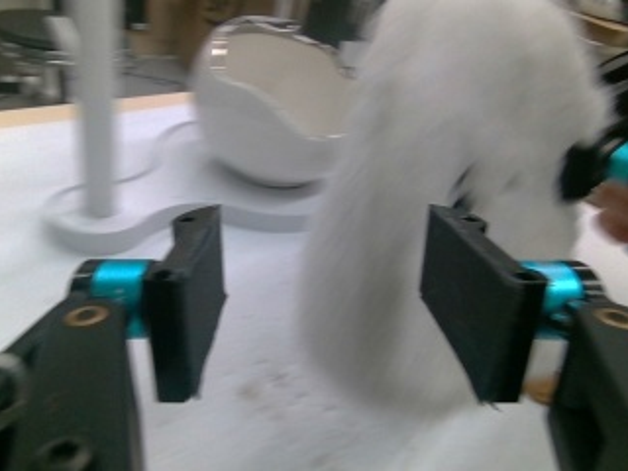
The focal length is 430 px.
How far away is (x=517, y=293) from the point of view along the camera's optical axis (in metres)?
0.073

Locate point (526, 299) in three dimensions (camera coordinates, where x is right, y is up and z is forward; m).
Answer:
(0.035, -0.011, 0.073)

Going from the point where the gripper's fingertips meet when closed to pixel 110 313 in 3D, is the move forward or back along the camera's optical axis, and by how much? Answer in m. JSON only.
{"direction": "back", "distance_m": 0.043}

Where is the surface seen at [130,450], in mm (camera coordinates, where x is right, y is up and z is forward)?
(-21, -25, 48)

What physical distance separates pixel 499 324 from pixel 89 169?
0.225 metres

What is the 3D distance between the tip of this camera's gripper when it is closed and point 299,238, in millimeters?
193

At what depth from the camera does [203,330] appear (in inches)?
3.51

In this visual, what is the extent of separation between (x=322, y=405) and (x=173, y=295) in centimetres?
14.2

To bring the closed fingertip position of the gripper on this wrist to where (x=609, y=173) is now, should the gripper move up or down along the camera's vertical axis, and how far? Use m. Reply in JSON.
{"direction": "up", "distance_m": 0.034}

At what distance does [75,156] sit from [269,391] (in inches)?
9.56

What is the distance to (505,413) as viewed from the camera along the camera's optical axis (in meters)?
0.227

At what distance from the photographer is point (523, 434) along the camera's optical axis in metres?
0.219

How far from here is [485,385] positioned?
8.1 cm

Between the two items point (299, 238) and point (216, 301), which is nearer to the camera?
point (216, 301)

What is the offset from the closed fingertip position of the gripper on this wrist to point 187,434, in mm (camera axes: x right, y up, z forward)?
(-54, -74, 55)

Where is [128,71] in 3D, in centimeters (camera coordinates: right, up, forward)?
(-103.2, 91.3, 228.5)

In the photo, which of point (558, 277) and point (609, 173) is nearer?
point (558, 277)

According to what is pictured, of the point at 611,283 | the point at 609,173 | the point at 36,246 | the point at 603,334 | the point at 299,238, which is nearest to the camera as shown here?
the point at 603,334

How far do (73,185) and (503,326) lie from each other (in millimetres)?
265

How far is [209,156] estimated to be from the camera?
34.4 cm

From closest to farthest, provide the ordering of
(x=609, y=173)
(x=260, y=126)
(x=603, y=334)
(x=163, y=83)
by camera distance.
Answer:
1. (x=603, y=334)
2. (x=609, y=173)
3. (x=260, y=126)
4. (x=163, y=83)

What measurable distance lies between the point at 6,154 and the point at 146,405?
0.768ft

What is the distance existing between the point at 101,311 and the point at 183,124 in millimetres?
345

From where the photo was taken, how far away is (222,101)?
27.1 cm

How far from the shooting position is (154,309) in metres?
0.078

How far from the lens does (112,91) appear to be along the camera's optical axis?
21.1 centimetres

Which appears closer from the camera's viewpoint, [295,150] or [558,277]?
[558,277]
